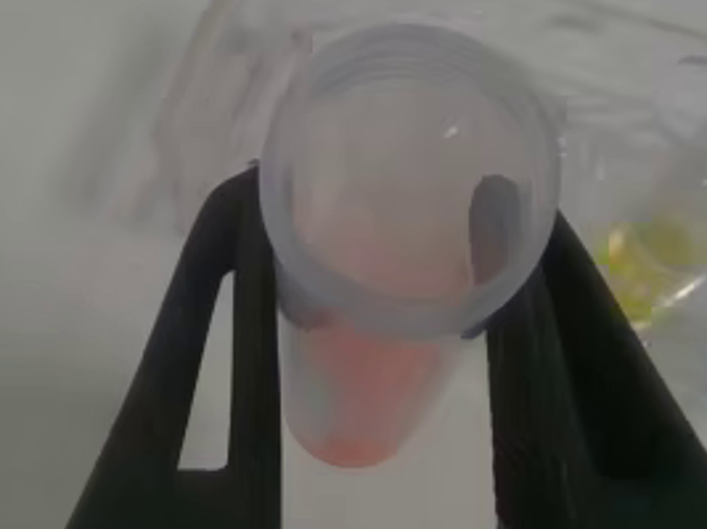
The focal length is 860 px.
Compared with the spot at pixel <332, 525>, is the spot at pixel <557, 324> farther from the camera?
No
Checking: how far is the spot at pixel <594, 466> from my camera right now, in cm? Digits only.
8.2
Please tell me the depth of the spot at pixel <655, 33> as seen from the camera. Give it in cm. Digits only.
32.8
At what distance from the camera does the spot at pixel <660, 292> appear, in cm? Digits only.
23.6
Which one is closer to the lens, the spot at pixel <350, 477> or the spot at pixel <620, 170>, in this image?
spot at pixel <350, 477>
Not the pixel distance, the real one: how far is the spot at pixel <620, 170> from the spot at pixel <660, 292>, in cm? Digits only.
7.8
